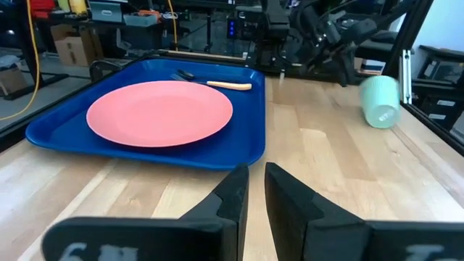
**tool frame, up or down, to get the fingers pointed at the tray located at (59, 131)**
down

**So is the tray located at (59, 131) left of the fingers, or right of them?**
left

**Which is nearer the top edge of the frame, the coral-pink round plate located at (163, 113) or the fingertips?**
the coral-pink round plate located at (163, 113)

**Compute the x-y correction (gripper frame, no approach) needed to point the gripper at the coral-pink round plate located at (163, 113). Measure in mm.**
left: 149, down: 65

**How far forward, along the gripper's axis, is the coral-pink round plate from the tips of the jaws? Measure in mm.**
345

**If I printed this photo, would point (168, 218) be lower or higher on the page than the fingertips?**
lower

